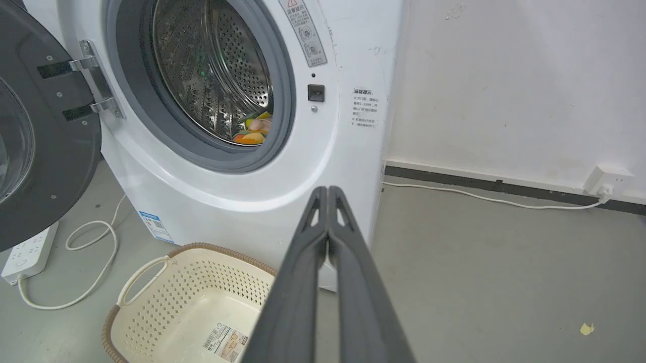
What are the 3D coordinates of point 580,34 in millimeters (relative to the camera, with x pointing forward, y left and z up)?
(559, -636, 354)

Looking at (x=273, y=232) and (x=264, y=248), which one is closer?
(x=273, y=232)

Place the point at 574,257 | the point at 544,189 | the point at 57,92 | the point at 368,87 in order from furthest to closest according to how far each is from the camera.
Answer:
1. the point at 544,189
2. the point at 574,257
3. the point at 57,92
4. the point at 368,87

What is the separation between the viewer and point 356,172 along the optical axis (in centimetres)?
35.5

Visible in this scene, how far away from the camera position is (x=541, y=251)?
2.186ft

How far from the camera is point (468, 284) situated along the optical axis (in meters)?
0.609

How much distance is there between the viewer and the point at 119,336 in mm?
416

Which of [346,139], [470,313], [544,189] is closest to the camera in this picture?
[346,139]

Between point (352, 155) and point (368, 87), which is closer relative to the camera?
point (368, 87)

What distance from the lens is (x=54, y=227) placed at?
775 millimetres

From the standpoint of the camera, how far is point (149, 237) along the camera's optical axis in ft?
2.489

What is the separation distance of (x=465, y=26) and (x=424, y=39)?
0.102 meters

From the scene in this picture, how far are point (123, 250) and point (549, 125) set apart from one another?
1.311 meters

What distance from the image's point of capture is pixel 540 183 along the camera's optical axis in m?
0.785

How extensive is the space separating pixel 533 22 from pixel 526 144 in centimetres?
34.1

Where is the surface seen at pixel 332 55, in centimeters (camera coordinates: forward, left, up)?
(29.2, -1.5, 14.7)

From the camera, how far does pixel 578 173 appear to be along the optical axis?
2.446 feet

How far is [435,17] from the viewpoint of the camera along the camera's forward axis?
2.087 feet

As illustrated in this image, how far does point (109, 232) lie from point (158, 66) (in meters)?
0.617

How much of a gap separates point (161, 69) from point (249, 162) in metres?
0.270

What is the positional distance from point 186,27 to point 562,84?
0.935 m

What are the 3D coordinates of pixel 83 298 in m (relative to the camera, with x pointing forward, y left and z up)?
(0.604, 0.603, -0.305)

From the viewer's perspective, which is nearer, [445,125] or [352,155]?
[352,155]
